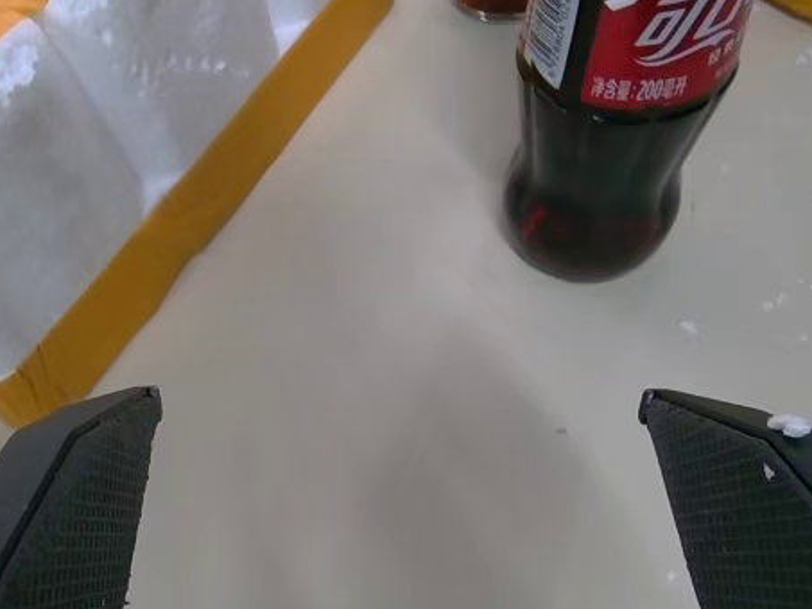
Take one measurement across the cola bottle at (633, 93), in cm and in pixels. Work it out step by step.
Actual span ≈ 4.9 cm
Edge pixels: (519, 65), (710, 112)
Apparent span = √((710 - 519)² + (112 - 65)²) = 197 px
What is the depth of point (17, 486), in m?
0.069
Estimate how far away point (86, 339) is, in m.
0.241
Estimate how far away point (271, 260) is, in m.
0.264
